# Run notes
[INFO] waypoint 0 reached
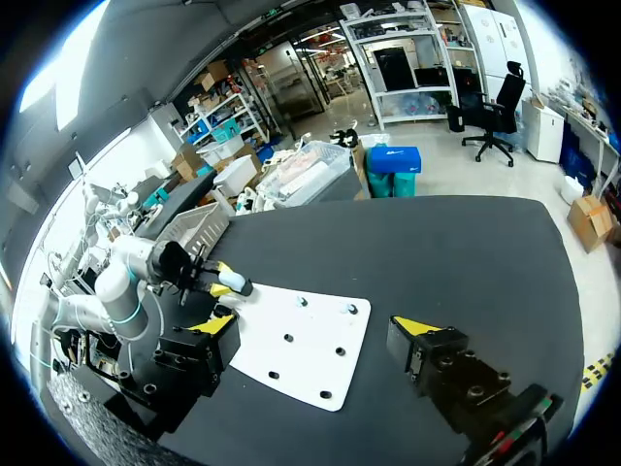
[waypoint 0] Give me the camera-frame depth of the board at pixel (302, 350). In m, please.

That's 0.26 m.

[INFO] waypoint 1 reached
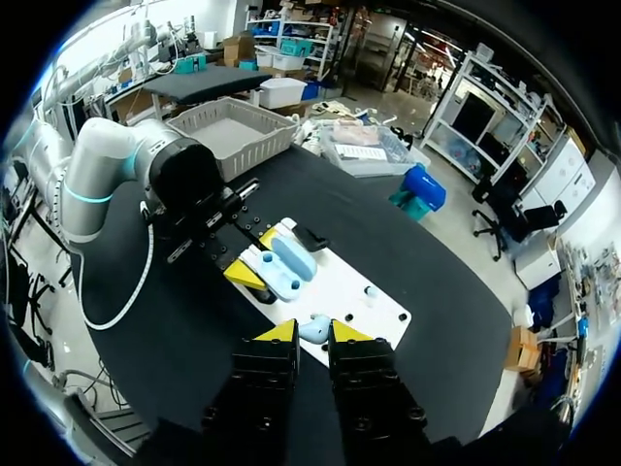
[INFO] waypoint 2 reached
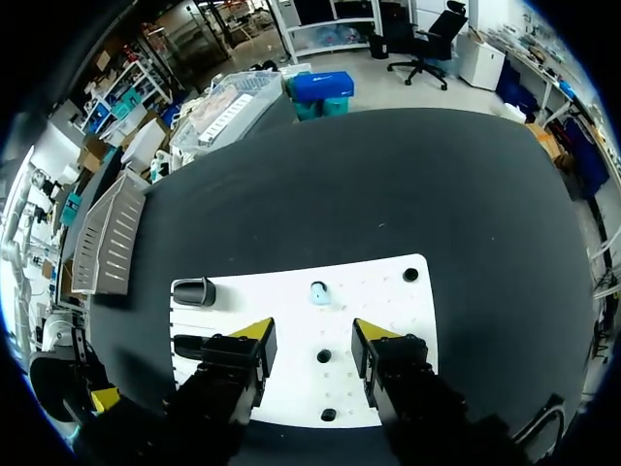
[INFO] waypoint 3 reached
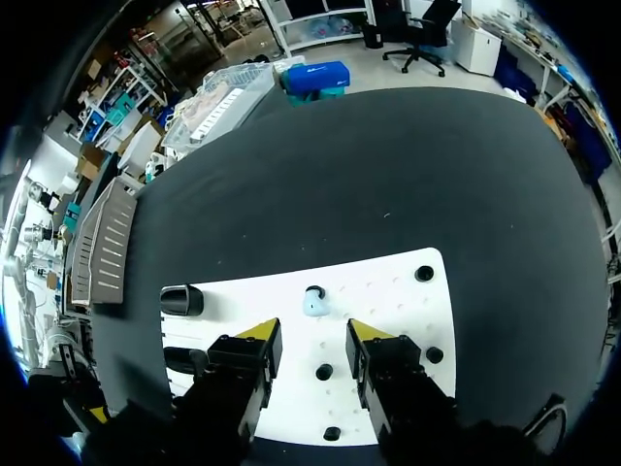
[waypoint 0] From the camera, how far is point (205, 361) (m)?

0.06 m or so.

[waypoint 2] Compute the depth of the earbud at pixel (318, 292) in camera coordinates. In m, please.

Depth: 0.15 m.

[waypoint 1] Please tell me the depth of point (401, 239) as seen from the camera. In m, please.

0.42 m.

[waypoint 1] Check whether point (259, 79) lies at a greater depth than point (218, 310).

yes

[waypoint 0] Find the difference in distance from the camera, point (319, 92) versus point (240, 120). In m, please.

It's 1.21 m farther away.

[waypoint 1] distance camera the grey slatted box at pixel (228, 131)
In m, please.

Approximately 0.54 m.

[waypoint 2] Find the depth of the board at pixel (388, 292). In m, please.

Roughly 0.17 m from the viewpoint.

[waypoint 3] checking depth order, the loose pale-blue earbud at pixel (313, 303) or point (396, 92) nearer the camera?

It looks like the loose pale-blue earbud at pixel (313, 303) is nearer.

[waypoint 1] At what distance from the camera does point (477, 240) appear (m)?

Its depth is about 1.71 m.

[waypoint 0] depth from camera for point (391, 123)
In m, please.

Depth: 2.65 m.

